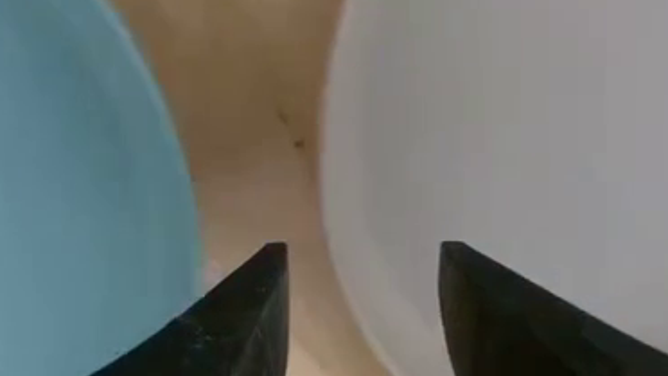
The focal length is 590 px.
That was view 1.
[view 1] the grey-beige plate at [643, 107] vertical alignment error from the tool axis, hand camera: 1.4 centimeters up
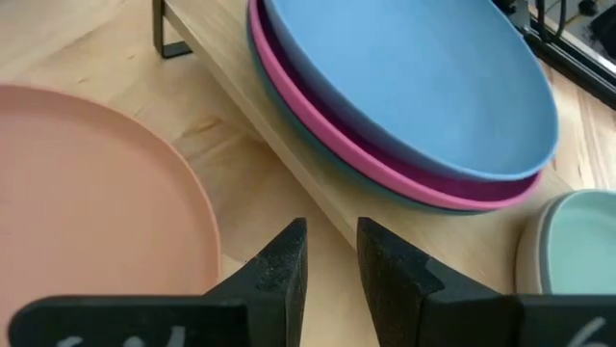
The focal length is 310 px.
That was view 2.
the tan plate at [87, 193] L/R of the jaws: Left
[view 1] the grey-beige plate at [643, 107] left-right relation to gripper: Right
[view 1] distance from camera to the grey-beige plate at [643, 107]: 15.8 centimeters
